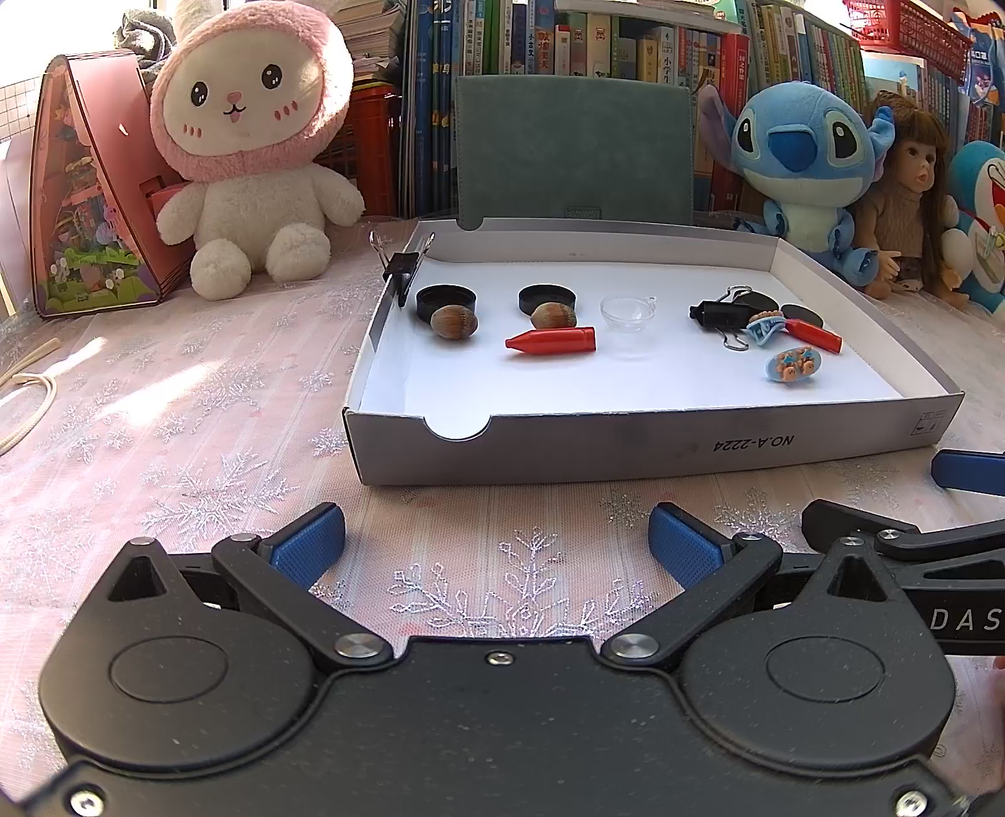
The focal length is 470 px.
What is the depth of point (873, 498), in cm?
15.3
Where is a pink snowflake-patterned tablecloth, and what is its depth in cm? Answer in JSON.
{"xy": [189, 403], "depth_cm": 20.2}
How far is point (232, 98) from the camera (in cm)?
23.5
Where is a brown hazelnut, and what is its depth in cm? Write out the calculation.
Location: (454, 322)
Edge pixels: (430, 323), (475, 323)
Size in pixels = 475 - 430 = 45 px
True size ≈ 2.3 cm
Distance = focal length × true size / size in pixels = 470 × 2.3 / 45 = 24.0 cm
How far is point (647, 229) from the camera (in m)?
0.332
